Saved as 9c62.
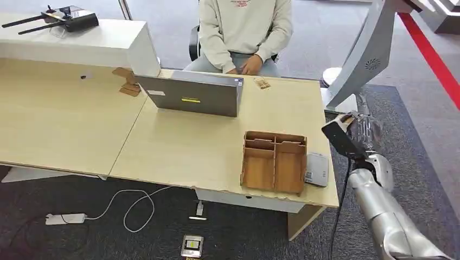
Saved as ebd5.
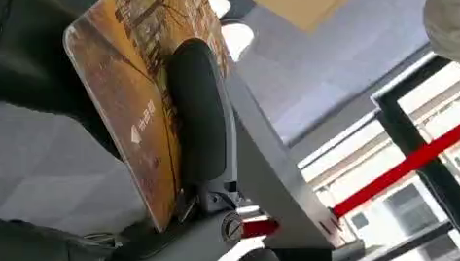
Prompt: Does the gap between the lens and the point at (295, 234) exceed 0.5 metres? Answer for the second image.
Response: yes

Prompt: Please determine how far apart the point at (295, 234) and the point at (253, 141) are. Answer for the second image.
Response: approx. 0.29 metres

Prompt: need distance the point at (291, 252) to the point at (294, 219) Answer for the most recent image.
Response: approx. 0.12 metres

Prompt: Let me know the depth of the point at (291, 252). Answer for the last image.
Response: approx. 1.22 metres

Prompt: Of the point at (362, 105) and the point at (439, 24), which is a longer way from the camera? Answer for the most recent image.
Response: the point at (362, 105)

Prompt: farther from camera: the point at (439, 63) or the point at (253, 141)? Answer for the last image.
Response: the point at (439, 63)

